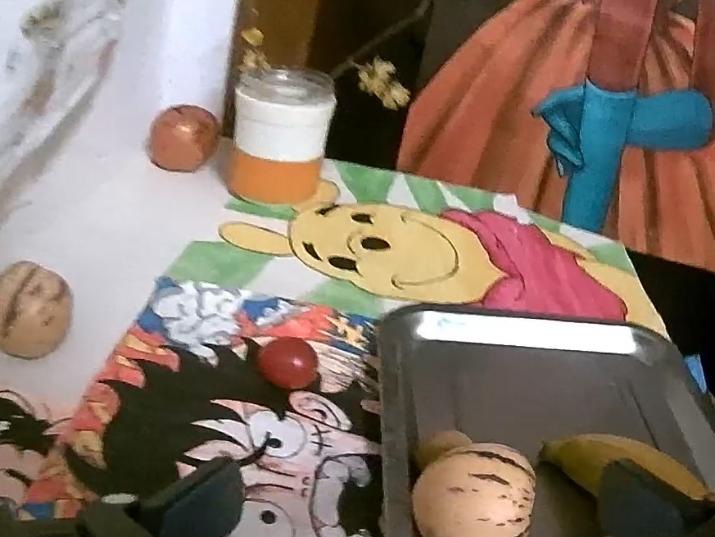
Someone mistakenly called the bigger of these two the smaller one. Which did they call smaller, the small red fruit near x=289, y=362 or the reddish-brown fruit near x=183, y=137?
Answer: the reddish-brown fruit
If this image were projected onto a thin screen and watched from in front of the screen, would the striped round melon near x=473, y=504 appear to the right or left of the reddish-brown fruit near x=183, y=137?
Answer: right
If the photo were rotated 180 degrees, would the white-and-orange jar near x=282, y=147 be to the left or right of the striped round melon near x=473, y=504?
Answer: right
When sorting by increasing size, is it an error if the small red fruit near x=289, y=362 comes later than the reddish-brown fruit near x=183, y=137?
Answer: yes
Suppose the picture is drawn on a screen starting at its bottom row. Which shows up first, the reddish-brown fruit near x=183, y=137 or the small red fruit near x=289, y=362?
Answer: the small red fruit
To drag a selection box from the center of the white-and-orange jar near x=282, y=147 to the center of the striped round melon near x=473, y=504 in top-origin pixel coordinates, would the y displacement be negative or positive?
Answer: positive
